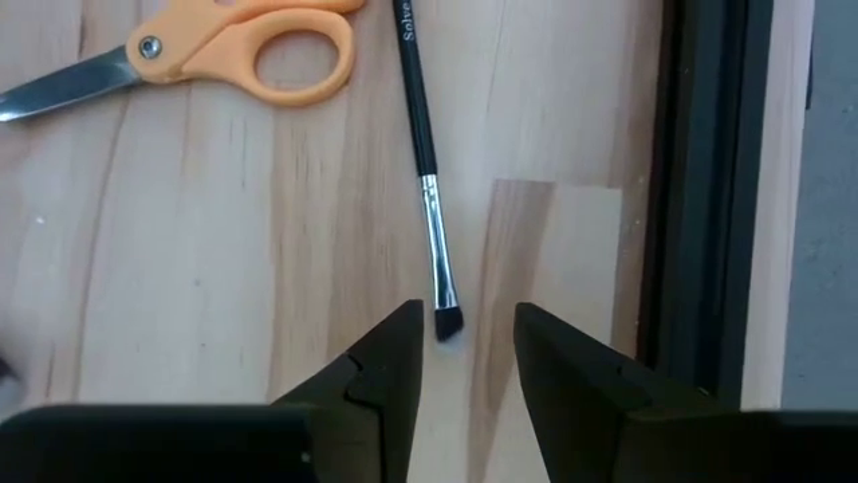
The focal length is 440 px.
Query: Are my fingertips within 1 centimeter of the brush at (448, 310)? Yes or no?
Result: No.
